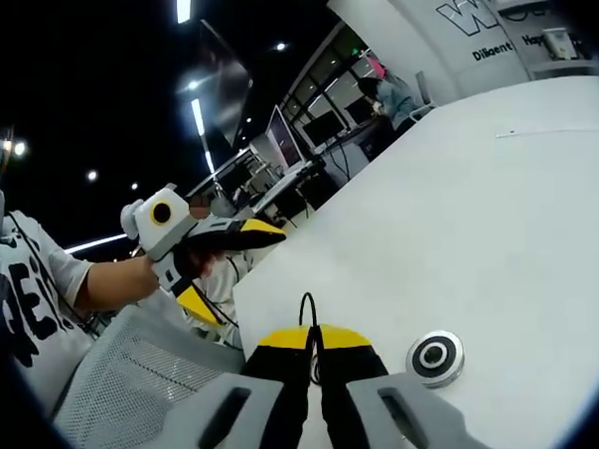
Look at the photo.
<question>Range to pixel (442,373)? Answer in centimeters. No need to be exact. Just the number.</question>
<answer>8</answer>
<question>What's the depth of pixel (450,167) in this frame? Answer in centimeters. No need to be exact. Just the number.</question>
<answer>30</answer>
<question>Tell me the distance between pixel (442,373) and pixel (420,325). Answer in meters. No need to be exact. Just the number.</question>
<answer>0.06</answer>
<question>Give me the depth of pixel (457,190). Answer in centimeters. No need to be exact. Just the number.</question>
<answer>24</answer>
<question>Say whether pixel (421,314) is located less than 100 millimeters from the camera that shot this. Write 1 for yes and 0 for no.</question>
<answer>0</answer>
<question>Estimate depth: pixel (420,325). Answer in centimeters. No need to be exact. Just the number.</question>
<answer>14</answer>
